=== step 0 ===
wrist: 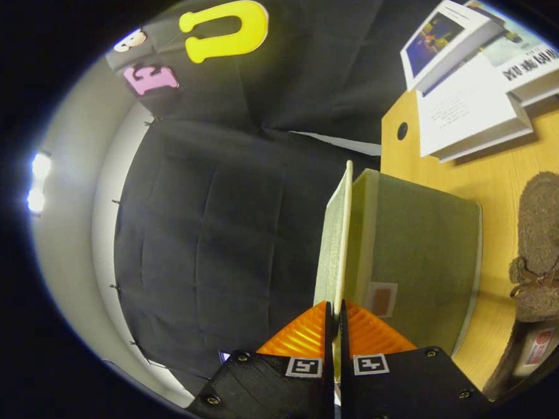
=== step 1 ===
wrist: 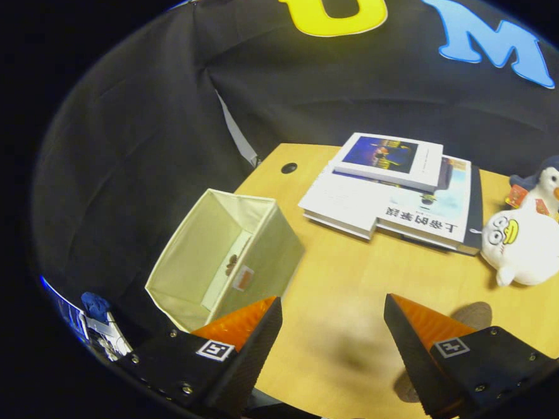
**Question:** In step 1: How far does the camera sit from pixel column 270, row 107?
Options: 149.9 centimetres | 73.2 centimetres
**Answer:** 73.2 centimetres

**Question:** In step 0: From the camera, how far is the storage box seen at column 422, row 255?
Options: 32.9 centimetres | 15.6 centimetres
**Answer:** 15.6 centimetres

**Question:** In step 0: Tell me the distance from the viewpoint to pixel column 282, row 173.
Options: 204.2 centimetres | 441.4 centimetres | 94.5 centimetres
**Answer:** 94.5 centimetres

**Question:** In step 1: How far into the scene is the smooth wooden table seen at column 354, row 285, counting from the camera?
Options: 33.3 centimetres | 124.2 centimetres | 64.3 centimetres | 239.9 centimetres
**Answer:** 33.3 centimetres

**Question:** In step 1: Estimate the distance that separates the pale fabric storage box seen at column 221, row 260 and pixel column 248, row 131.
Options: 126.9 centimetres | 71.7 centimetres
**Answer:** 71.7 centimetres

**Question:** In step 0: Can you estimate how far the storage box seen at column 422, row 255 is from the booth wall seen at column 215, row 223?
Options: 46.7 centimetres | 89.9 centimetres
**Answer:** 89.9 centimetres

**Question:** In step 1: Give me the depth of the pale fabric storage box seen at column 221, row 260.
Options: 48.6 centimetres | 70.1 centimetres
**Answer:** 48.6 centimetres

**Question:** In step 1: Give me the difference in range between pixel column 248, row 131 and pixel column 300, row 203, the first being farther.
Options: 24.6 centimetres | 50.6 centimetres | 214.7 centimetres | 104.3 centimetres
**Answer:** 50.6 centimetres

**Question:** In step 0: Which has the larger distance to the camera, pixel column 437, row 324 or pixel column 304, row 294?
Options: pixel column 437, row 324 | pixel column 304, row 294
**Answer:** pixel column 304, row 294

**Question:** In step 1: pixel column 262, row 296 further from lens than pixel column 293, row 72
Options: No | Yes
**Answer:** No

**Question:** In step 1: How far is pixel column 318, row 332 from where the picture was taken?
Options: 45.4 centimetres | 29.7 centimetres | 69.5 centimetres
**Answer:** 29.7 centimetres

